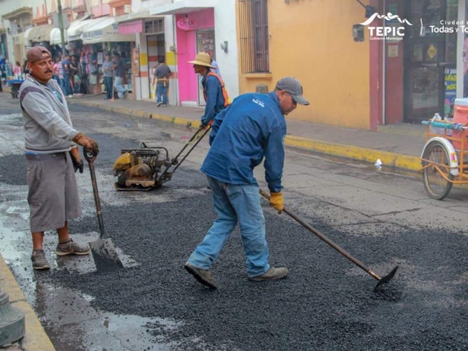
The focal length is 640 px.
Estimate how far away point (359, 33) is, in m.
13.492
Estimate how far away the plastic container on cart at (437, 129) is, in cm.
810.2
